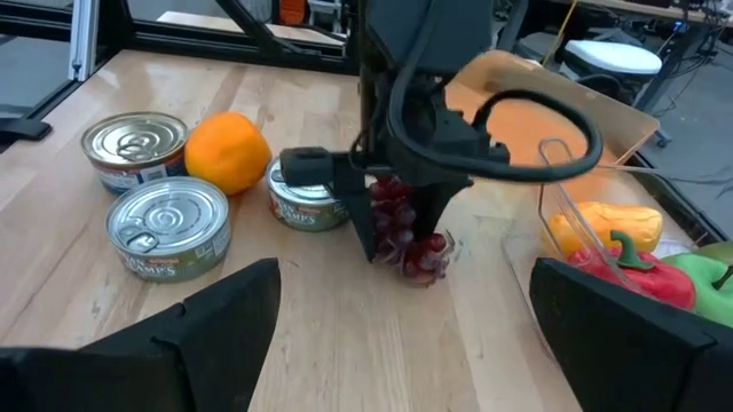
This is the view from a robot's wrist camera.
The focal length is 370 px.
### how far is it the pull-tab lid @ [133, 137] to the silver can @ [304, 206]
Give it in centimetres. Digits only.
17.0

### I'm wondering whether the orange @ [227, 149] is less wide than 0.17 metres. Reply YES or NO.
YES

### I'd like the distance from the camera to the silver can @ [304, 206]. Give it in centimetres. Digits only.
31.4

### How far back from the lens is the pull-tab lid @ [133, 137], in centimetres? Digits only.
33.1

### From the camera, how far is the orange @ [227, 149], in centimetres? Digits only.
31.6

